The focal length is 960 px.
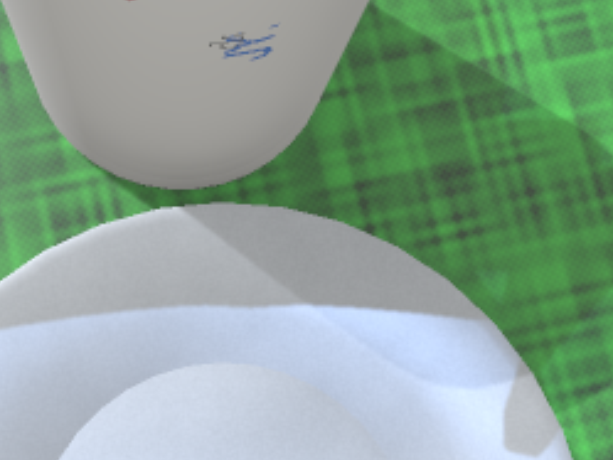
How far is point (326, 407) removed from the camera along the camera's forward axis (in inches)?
7.96

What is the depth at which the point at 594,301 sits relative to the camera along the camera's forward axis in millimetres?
219

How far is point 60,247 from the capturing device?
0.185 m

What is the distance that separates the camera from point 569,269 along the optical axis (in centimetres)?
22.0

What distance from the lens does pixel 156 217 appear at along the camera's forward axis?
0.189 meters

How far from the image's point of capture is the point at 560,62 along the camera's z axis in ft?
0.751

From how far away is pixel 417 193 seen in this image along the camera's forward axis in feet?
0.716

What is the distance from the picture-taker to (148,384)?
0.648 ft
